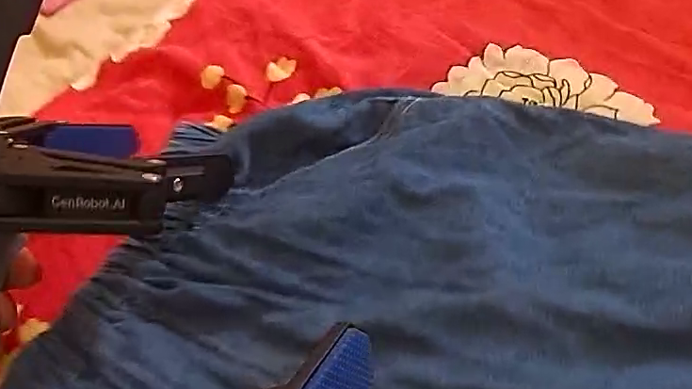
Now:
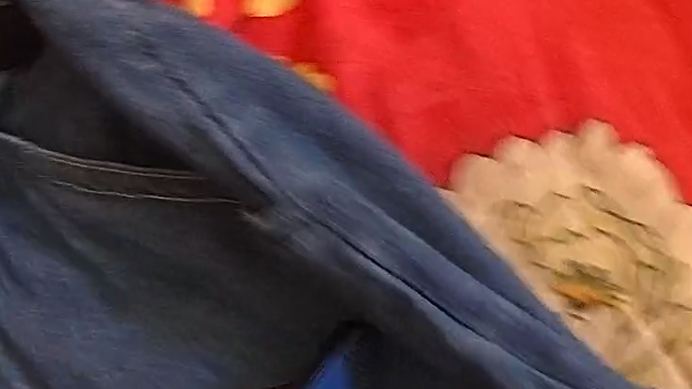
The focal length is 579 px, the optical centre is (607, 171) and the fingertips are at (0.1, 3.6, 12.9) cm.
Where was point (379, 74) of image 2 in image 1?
[366, 74]
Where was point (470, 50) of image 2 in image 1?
[409, 44]
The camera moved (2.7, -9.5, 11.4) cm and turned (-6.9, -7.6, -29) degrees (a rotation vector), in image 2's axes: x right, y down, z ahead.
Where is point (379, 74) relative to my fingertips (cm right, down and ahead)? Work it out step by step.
In image 1: (366, 74)
Lens distortion: large, but it mostly cancels out here
Corrected for the turn = (366, 74) rotated by (6.9, 7.6, 29) degrees = (535, -79)
Disparity in x = 535 - 379 = 156 px
Pixels from centre = 535 - 607 = -72 px
Depth = (focal length · move right - pixels from centre · move ahead) / disparity = (579 · 2.7 - (-72) · 11.4) / 156 = (1563.3 - (-820.8)) / 156 = 2384.1 / 156 = 15.3 cm
Right of the camera ≈ -6.4 cm
Down from the camera ≈ -2.7 cm
Offset = (right, down, depth) - fingertips = (-6.4, -2.7, 15.3) - (0.1, 3.6, 12.9) = (-6.5, -6.3, 2.4) cm
Would the fingertips close on that exact spot? no
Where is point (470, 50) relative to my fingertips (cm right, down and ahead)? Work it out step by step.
In image 1: (409, 44)
Lens distortion: too large to triangulate
Depth by eye ≈ 16.7 cm
Right of the camera ≈ -4.1 cm
Down from the camera ≈ -3.6 cm
Offset = (right, down, depth) - fingertips = (-4.1, -3.6, 16.7) - (0.1, 3.6, 12.9) = (-4.2, -7.2, 3.8) cm
Would the fingertips close on that exact spot? no
